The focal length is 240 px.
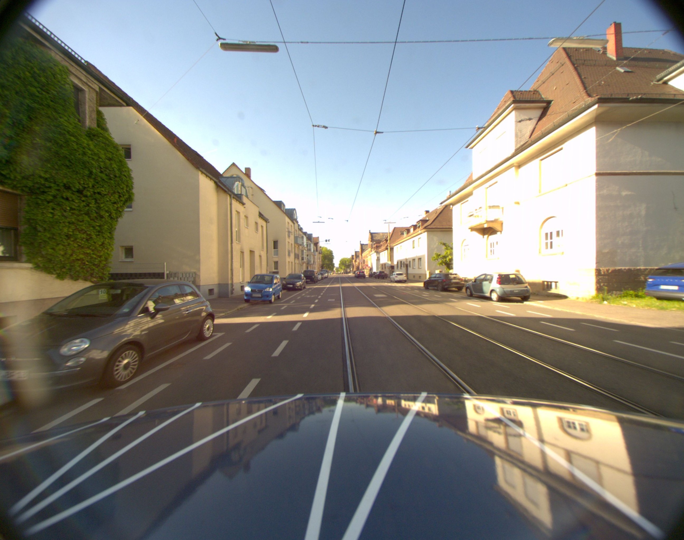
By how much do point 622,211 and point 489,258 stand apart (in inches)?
301

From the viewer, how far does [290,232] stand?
3364 cm

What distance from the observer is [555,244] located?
1286cm

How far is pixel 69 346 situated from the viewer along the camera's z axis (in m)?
3.11

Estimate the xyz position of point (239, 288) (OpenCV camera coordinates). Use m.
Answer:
(-7.15, 1.09, 16.49)

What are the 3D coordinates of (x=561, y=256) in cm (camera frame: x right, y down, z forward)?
(1114, -80, 1226)

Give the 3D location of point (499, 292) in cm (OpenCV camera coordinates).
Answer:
(759, 98, 1167)

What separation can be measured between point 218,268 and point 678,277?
20.8 m

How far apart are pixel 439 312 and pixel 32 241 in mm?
11690

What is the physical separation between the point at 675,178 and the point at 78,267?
22.7m

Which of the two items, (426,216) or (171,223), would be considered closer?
(171,223)

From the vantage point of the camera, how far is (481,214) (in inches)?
660

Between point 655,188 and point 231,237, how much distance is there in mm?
21577

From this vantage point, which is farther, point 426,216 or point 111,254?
point 426,216

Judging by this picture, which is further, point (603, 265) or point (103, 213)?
point (603, 265)

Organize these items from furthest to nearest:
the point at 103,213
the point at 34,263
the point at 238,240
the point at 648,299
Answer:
the point at 238,240 > the point at 648,299 > the point at 103,213 > the point at 34,263

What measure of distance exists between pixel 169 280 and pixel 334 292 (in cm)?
1090

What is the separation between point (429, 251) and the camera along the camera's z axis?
31206 millimetres

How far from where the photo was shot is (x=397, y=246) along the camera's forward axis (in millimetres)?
47216

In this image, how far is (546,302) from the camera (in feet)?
40.0

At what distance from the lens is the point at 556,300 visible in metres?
12.4

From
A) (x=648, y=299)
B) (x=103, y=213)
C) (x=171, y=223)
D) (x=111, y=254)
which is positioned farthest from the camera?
(x=171, y=223)

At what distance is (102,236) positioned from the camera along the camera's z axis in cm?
680
